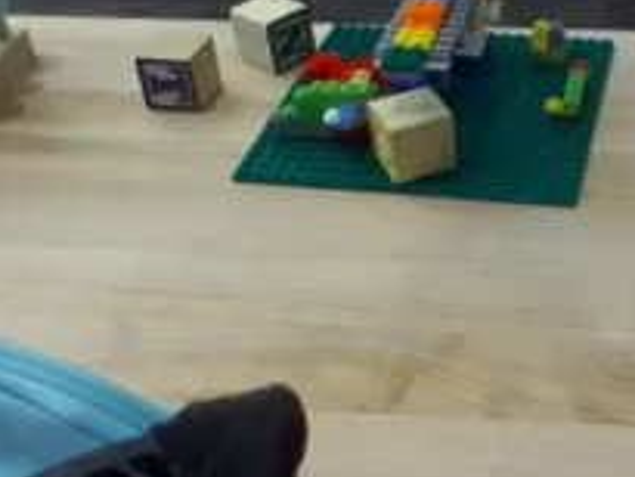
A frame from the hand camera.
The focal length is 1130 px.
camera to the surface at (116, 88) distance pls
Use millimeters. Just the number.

634

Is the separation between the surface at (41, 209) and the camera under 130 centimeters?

yes

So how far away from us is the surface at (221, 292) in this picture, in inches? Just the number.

18.8

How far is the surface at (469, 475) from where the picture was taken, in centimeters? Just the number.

37.5

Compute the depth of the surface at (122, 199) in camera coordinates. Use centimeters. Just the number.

54.4

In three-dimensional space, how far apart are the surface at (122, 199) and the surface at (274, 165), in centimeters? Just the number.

6.9

